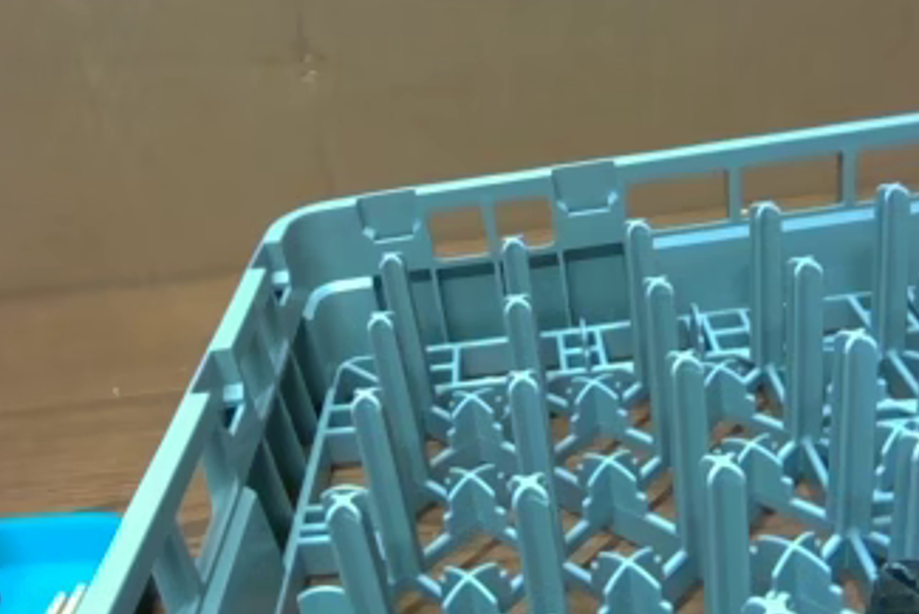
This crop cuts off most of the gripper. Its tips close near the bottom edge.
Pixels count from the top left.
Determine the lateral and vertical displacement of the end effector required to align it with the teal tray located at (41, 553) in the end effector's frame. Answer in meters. In the gripper frame, pointing the fingers straight at the teal tray located at (41, 553) calls for a shift of 0.171 m to the left and 0.209 m down.
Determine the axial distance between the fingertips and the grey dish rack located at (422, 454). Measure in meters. The grey dish rack located at (422, 454) lies ahead of the gripper tips, along the gripper axis, by 0.262 m.
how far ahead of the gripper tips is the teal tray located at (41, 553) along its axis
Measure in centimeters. Measured along the approach axis, the fingertips are short of the teal tray located at (41, 553) by 24.2 cm.
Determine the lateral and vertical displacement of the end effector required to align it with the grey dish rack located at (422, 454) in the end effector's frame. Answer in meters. The in-plane displacement from the gripper axis to the grey dish rack located at (422, 454) amounts to 0.003 m to the left and 0.170 m down.
